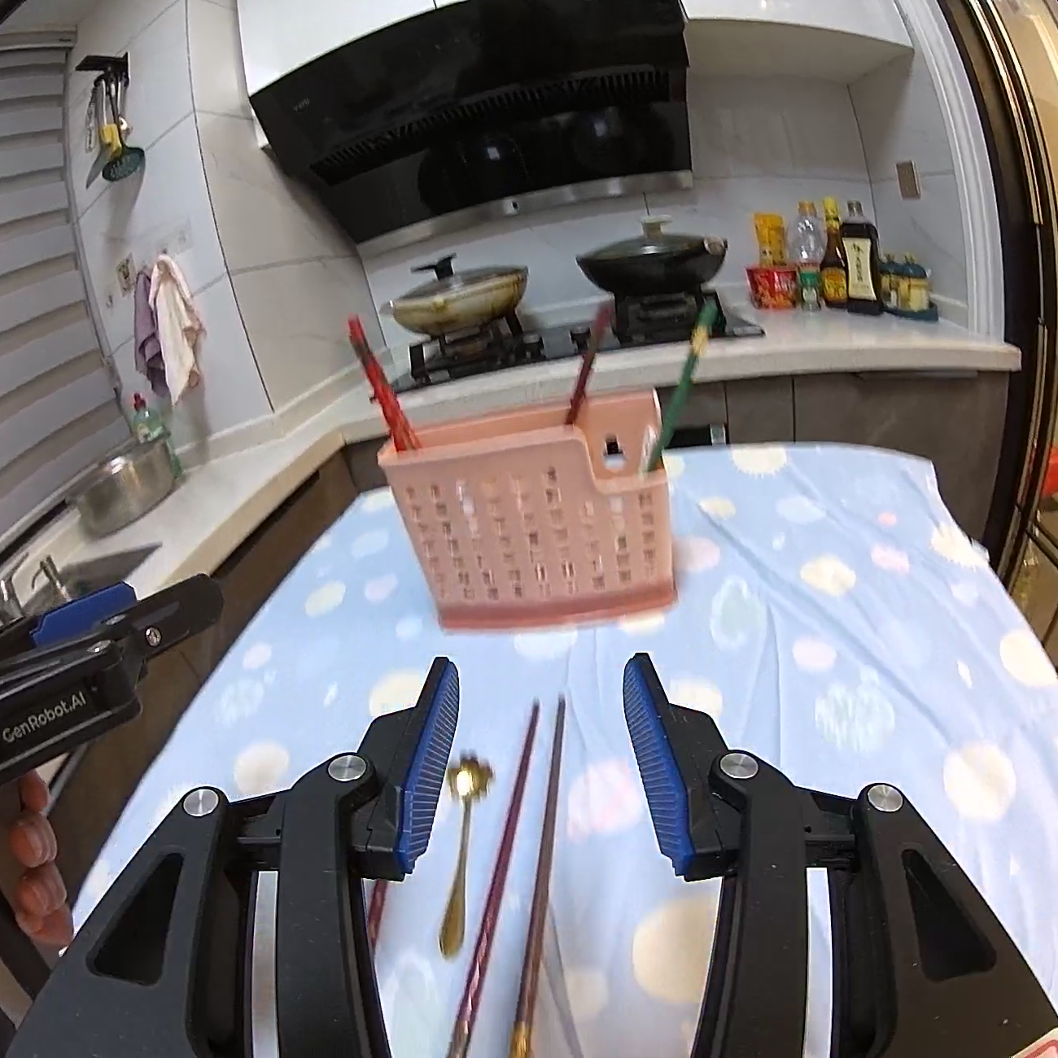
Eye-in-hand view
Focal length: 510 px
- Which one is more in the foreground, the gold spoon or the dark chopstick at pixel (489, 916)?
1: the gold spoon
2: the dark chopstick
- 2
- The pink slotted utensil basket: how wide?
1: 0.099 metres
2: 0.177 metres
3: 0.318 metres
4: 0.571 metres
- 2
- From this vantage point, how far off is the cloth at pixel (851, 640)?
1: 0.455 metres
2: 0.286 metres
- 2
